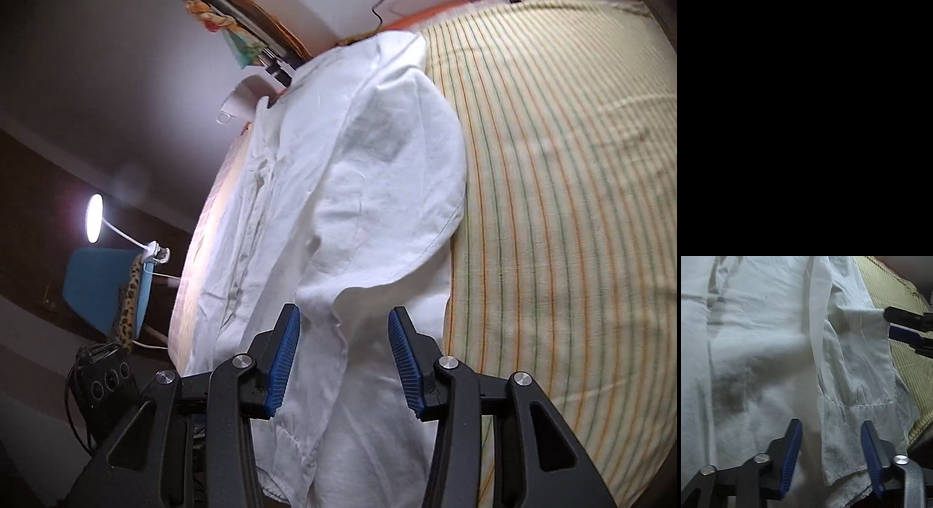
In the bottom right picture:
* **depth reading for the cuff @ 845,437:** 15.1 cm.
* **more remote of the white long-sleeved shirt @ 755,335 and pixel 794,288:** Pixel 794,288.
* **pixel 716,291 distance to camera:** 14.3 cm.
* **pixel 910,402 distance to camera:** 22.8 cm.
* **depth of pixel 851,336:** 19.5 cm.
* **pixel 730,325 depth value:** 14.0 cm.
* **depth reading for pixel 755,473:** 7.0 cm.
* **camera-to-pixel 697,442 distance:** 9.3 cm.
